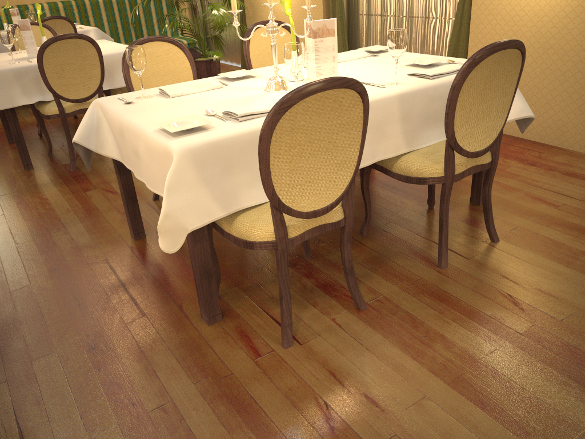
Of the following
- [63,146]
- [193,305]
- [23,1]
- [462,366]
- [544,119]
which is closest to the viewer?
[462,366]

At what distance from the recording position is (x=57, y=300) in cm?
225

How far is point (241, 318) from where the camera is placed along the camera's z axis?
6.73ft

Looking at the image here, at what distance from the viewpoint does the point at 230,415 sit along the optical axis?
1606mm

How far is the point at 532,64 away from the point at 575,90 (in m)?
0.35

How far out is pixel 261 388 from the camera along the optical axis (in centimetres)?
170

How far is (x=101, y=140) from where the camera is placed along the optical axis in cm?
234

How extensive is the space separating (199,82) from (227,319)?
1.17 m

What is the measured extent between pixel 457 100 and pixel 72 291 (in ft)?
6.06

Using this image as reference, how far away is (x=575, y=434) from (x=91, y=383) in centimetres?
155

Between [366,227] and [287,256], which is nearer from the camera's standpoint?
[287,256]

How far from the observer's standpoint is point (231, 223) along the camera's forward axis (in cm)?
183

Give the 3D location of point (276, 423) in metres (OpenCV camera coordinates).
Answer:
(-0.05, 0.63, 1.57)

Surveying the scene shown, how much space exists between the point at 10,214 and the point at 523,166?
128 inches

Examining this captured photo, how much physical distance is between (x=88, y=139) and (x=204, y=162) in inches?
34.3

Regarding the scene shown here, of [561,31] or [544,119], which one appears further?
[544,119]

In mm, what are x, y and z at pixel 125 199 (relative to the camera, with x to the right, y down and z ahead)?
(-858, -101, 2609)

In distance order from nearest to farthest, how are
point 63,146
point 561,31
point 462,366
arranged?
point 462,366
point 561,31
point 63,146

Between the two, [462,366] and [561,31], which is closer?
[462,366]

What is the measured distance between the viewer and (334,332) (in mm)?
1931

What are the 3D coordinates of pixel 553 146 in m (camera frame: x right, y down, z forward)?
(1.82, -0.51, 3.54)

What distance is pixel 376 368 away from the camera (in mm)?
1746

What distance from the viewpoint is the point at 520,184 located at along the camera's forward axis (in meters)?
3.02
